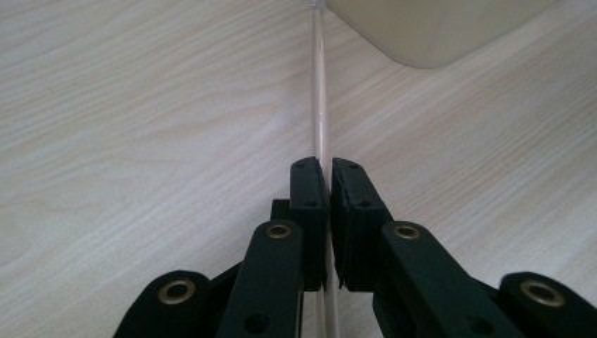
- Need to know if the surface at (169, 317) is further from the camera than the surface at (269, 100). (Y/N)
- N
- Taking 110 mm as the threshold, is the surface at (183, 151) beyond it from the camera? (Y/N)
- Y
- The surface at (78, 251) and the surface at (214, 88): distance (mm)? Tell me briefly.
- My estimate is 101 mm.
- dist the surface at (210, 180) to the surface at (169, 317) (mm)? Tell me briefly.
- Close to 94 mm.
